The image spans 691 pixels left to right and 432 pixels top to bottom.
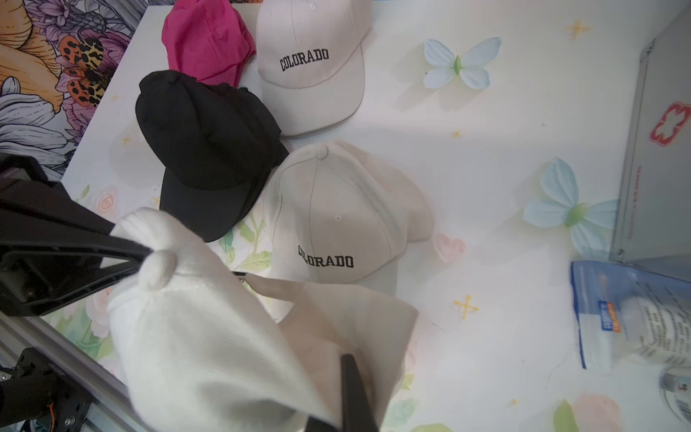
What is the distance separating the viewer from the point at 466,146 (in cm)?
32.7

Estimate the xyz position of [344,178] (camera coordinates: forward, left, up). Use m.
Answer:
(0.262, -0.006, 0.048)

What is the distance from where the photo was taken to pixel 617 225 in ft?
0.843

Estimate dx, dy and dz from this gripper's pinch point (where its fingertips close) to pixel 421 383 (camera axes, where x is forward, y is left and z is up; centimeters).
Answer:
(18.3, -9.4, -11.8)

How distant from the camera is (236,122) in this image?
31.0 cm

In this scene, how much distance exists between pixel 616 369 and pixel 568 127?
0.252 meters

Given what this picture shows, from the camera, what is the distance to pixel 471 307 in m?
0.282

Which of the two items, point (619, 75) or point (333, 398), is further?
point (619, 75)

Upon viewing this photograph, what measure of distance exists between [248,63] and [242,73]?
23mm

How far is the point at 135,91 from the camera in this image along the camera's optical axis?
54.0cm

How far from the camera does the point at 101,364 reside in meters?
0.400

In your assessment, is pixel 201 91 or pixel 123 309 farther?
pixel 201 91

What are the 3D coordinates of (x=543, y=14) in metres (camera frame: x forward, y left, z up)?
(0.342, -0.289, 0.279)

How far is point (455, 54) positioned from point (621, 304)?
351mm

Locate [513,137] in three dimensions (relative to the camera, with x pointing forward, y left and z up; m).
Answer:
(0.314, -0.227, 0.107)

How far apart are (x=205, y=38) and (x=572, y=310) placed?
2.108 feet

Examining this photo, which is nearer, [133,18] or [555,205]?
[555,205]

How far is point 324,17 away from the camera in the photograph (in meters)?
0.332

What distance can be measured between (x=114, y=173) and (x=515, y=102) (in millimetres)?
724

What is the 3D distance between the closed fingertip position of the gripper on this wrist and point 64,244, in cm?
16.2

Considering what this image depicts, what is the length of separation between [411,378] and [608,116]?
0.375 m

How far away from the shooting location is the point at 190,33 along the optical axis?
1.393 ft

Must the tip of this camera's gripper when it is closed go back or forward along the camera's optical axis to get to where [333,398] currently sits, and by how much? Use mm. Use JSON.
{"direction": "back", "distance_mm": 26}

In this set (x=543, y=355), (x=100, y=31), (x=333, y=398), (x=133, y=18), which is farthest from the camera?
(x=133, y=18)

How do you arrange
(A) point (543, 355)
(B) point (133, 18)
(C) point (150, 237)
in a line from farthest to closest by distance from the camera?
(B) point (133, 18)
(A) point (543, 355)
(C) point (150, 237)

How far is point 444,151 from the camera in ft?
1.093

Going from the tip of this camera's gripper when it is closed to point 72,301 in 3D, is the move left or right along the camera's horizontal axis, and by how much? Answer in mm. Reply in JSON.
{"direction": "left", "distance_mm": 170}
